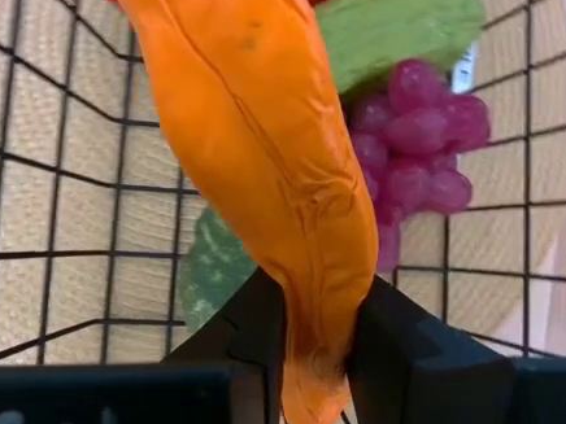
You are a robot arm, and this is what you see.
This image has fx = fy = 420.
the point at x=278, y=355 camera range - 7.4cm
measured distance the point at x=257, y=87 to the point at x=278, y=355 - 4.6cm
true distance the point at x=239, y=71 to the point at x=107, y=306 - 14.2cm
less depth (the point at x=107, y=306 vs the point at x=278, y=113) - the point at x=278, y=113
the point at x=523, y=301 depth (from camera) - 21.4cm
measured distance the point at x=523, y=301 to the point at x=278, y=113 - 19.8cm
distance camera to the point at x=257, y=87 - 6.8cm
